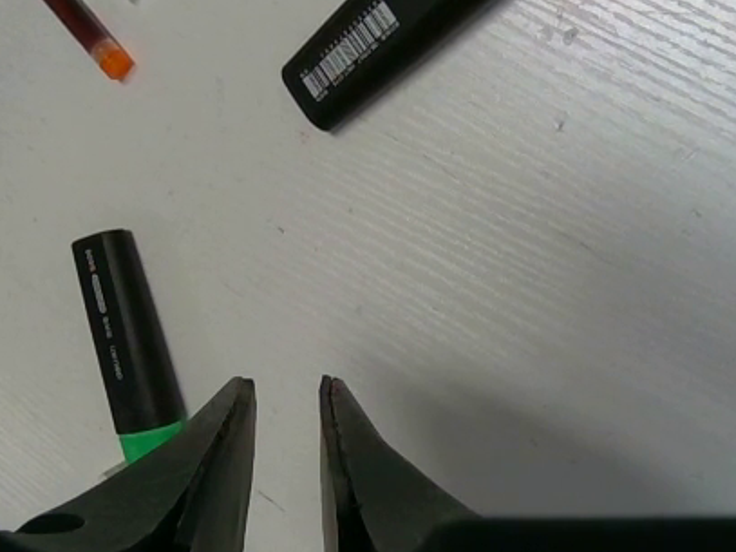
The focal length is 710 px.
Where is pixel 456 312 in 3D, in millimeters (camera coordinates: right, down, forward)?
(26, 11, 213)

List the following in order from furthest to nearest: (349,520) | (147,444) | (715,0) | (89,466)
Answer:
(89,466)
(147,444)
(715,0)
(349,520)

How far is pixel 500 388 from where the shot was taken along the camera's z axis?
0.695ft

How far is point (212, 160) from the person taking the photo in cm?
23.7

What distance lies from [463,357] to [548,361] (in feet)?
0.081

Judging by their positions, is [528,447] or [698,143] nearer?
[698,143]

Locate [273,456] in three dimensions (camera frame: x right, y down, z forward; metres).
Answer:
(-0.033, 0.064, 0.246)

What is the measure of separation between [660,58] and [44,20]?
0.678 ft

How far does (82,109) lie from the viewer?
0.832ft

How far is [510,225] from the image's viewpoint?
204 millimetres

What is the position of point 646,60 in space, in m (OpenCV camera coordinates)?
(0.069, -0.054, 0.185)

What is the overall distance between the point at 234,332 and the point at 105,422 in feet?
0.252

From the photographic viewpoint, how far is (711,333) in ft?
0.620

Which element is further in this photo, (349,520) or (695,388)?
(695,388)

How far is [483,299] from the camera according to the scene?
0.210 m

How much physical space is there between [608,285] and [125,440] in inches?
6.79

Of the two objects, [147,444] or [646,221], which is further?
[147,444]

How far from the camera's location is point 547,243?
200 millimetres

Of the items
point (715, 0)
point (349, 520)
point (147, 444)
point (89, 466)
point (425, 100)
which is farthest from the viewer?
point (89, 466)

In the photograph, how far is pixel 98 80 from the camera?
9.81 inches

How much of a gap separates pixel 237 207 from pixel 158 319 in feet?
0.182

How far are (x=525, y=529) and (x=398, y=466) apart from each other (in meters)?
0.064

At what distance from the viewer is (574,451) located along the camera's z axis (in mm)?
207
